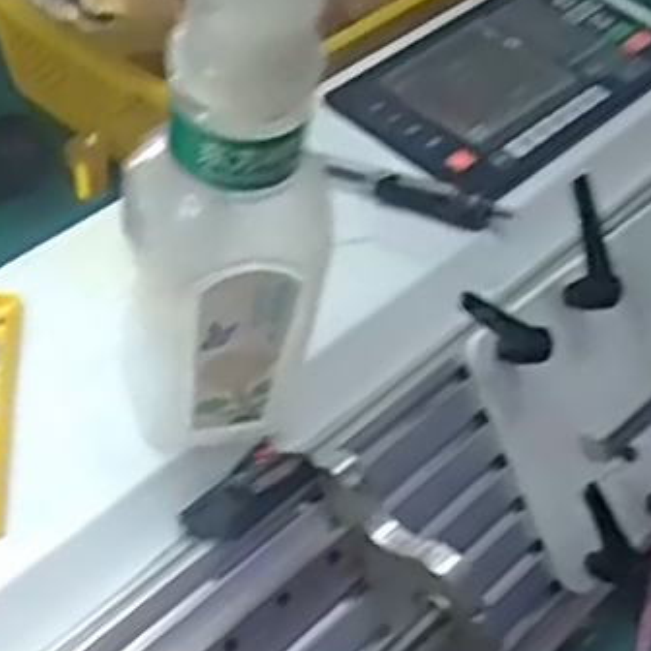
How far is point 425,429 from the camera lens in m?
0.51

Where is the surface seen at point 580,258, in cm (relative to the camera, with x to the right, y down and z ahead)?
(10.0, -2.6, 49.3)

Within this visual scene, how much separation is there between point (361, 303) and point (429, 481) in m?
0.08

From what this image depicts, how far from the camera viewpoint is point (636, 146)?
0.74 meters

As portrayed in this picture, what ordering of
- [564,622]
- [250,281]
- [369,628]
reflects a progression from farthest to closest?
[564,622] > [369,628] > [250,281]

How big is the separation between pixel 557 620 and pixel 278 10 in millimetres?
292

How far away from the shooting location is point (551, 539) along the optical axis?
50.2cm

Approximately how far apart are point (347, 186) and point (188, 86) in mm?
193

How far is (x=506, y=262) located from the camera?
0.52 m

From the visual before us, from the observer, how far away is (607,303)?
19.61 inches

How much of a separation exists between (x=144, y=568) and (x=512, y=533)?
0.554 feet

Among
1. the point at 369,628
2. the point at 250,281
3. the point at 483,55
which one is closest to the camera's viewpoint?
the point at 250,281

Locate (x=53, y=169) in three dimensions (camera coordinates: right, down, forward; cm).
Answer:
(-15.1, -8.6, 68.2)

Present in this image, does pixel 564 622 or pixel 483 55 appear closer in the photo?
pixel 564 622

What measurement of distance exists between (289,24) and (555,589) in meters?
0.28

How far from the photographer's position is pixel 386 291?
0.53m

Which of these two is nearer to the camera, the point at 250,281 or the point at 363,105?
the point at 250,281

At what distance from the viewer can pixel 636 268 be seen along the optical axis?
0.52m

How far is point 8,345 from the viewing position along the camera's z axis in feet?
1.43

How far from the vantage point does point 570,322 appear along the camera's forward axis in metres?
0.52

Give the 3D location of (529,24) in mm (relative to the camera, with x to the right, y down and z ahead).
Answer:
(98, -145, 613)

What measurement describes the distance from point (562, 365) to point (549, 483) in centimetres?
5.0
